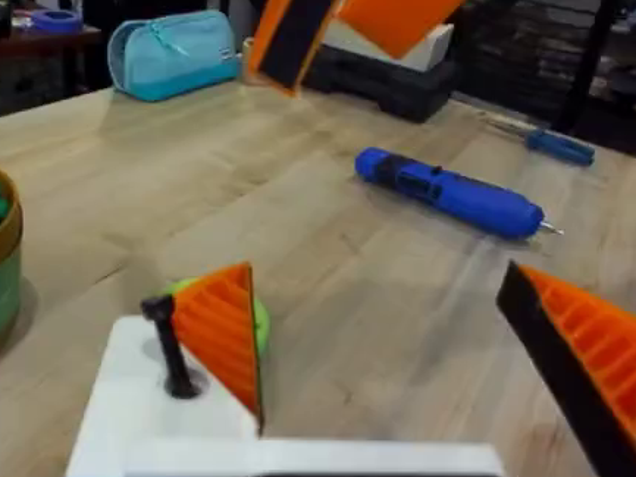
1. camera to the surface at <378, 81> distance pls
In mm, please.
Around 852 millimeters.
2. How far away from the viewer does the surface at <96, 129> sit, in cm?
I'd say 63.0 centimeters.
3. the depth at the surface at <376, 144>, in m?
It's roughly 0.747 meters from the lens.
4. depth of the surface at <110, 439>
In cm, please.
I'd say 10.9 centimeters.
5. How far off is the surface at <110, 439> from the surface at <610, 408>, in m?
roughly 0.132 meters
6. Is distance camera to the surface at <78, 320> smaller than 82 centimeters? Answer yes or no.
Yes
